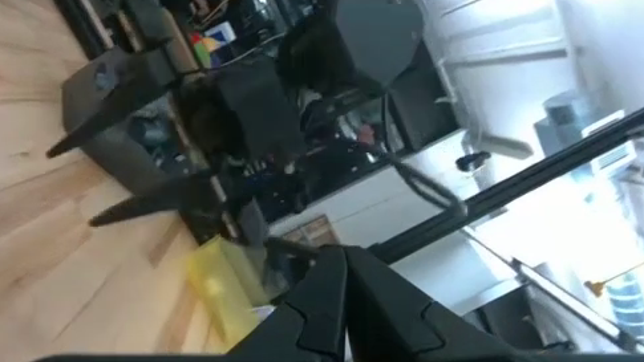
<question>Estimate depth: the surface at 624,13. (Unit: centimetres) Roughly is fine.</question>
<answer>269</answer>
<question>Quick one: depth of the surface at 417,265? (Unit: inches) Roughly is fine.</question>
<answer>182</answer>
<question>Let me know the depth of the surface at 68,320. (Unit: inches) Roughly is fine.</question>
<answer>14</answer>
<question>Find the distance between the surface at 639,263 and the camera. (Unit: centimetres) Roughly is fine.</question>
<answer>324</answer>
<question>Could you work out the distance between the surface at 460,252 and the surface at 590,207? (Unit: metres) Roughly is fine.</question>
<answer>1.50</answer>
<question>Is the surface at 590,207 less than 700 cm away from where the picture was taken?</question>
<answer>yep</answer>
